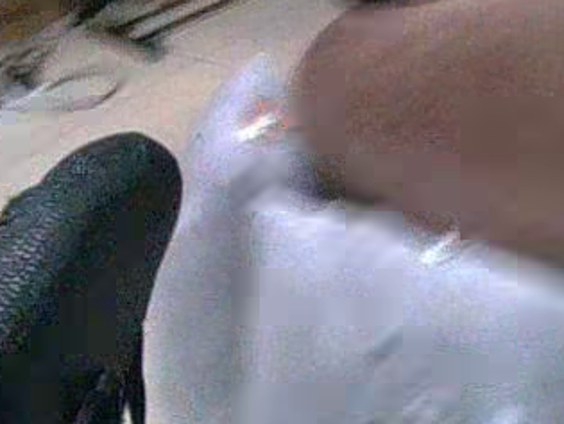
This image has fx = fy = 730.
lens-to-spot at pixel (555, 319) distance ... 41.4 centimetres
point-to-point distance the spot at pixel (335, 249)–the spot at pixel (25, 319) ... 45.3 centimetres
camera depth of the spot at pixel (546, 405) ... 41.3 centimetres
the spot at pixel (389, 421) to the spot at pixel (546, 405) dist ... 9.2 centimetres
